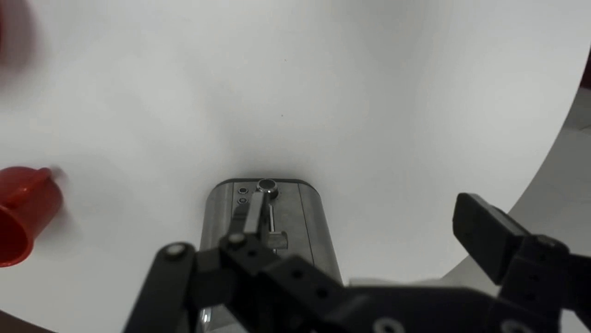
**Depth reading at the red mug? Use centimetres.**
36.5

